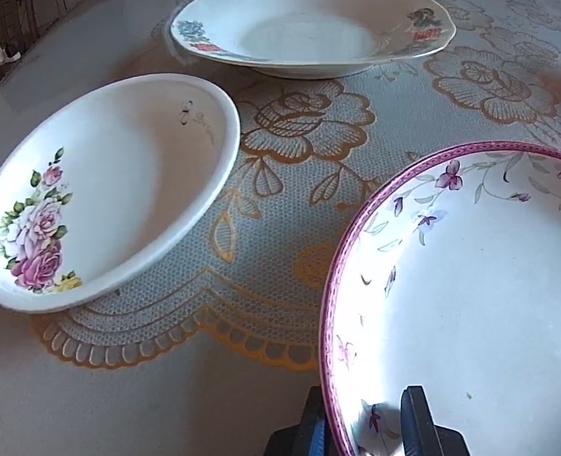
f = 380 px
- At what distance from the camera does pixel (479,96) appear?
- Pixel (479,96) has a depth from the camera of 23.1 cm.
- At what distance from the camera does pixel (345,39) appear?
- Pixel (345,39) has a depth from the camera of 27.0 cm.
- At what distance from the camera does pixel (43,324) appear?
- Pixel (43,324) has a depth from the camera of 15.3 cm.
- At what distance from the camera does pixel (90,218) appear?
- Pixel (90,218) has a depth from the camera of 17.9 cm.
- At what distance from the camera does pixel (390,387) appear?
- Pixel (390,387) has a depth from the camera of 11.8 cm.
